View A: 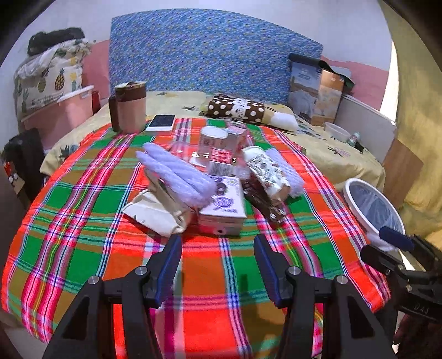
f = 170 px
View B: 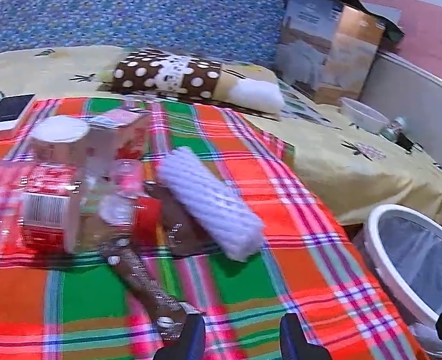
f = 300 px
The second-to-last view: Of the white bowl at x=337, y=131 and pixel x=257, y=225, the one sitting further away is the white bowl at x=337, y=131.
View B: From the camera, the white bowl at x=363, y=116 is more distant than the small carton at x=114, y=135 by 840 millimeters.
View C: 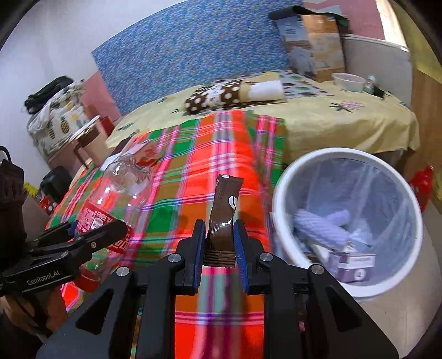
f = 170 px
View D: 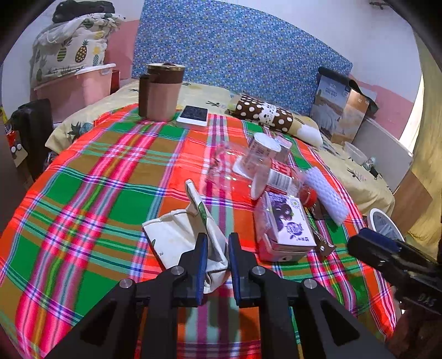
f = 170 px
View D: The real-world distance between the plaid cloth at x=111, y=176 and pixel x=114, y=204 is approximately 48 millimeters.
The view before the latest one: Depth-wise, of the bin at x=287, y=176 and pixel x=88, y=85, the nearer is the bin at x=287, y=176.
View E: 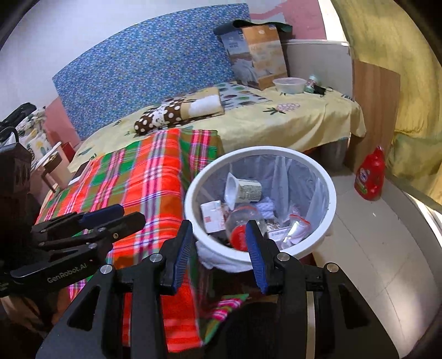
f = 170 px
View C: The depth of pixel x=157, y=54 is 1046 millimeters.
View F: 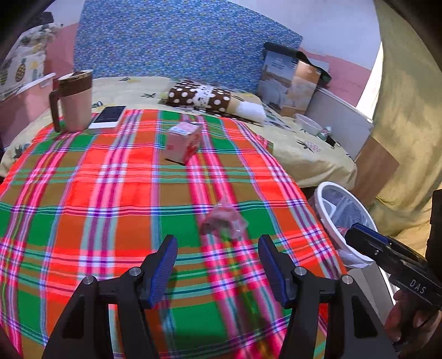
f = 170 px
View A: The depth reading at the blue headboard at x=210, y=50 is 1008 millimeters.
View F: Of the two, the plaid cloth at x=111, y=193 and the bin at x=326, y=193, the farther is the bin.
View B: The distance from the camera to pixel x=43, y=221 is 152 millimeters.
